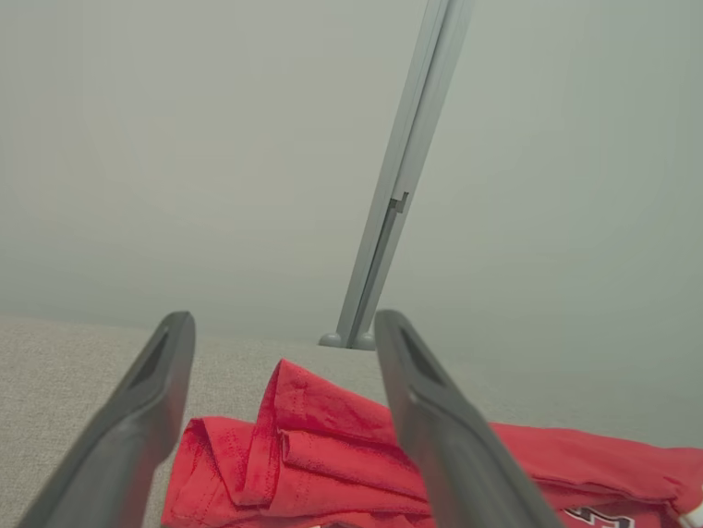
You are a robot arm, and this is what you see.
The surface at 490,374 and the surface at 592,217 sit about 18.2 inches from each other.
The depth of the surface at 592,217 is 33.3 inches.
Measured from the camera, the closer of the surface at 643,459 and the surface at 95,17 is the surface at 643,459.
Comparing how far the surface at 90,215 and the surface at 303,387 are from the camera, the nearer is the surface at 303,387.
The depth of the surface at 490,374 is 20.7 inches.
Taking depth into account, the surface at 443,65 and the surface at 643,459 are 21.7 inches apart.
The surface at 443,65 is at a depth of 26.9 inches.
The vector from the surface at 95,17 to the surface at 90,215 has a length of 9.8 inches.
